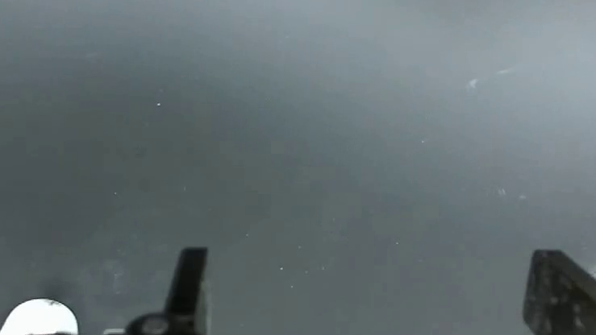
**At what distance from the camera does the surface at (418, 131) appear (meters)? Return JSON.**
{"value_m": 0.615}

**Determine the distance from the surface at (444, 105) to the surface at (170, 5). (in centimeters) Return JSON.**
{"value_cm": 28.7}

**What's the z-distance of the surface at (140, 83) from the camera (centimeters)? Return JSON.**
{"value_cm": 52.9}

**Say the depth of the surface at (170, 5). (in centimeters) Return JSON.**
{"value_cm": 51.5}

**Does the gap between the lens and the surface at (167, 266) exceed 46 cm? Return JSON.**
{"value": true}

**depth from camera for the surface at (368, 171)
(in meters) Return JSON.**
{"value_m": 0.616}

